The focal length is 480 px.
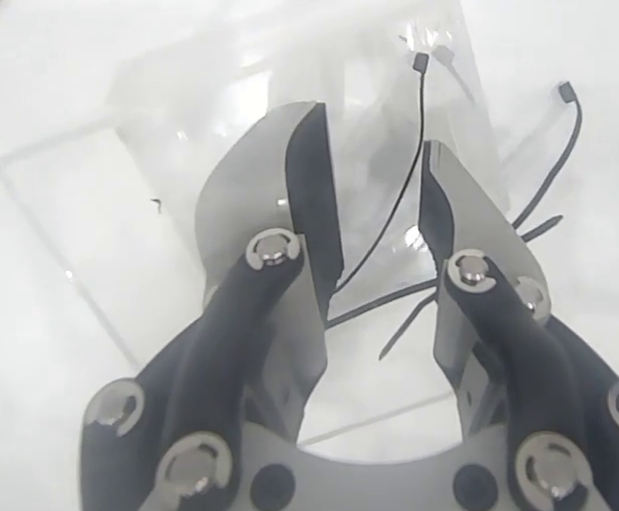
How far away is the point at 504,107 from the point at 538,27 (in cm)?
2.4

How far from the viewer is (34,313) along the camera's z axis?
0.17 meters

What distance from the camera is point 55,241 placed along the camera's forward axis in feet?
0.51

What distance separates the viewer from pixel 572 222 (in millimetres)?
147

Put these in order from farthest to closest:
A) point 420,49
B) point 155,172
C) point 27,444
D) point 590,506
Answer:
point 27,444 → point 155,172 → point 420,49 → point 590,506

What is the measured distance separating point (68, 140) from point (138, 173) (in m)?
0.02

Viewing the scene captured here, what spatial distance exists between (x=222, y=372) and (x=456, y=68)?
98mm

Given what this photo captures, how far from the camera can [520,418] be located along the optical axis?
69mm

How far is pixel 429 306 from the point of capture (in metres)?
0.17

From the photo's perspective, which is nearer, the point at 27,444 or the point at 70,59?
the point at 70,59

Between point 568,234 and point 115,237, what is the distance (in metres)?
0.14

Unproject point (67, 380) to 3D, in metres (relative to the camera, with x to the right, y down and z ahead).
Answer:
(-0.081, 0.041, 0.184)

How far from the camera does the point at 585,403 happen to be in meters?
0.07

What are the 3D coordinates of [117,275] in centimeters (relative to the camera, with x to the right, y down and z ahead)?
(-5.9, 0.6, 16.2)

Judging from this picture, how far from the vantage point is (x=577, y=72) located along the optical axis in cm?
12.2

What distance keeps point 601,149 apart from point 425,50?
64mm

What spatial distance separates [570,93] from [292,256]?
0.327 ft

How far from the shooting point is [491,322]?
0.07 metres

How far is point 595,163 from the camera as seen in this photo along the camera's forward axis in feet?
0.45

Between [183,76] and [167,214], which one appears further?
[167,214]

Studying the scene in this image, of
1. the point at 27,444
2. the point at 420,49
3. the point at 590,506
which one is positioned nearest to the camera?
the point at 590,506

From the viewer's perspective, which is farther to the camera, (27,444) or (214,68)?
(27,444)

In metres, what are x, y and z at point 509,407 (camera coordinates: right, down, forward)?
(0.029, 0.022, 0.071)
